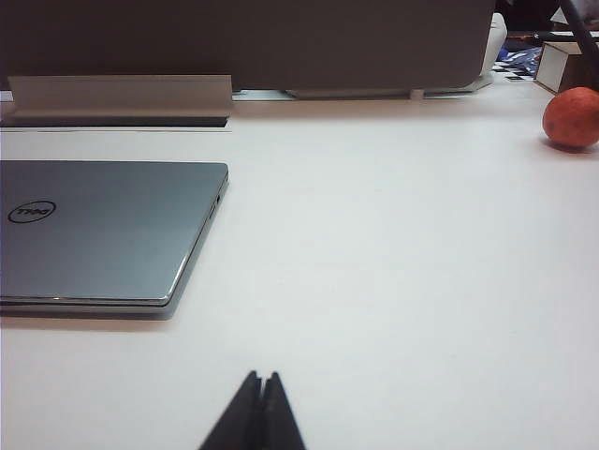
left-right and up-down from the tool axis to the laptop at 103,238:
left 16.6 centimeters and down 11.8 centimeters
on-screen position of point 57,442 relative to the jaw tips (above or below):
below
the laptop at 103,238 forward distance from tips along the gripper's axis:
23.5 centimeters
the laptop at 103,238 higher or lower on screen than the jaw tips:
higher
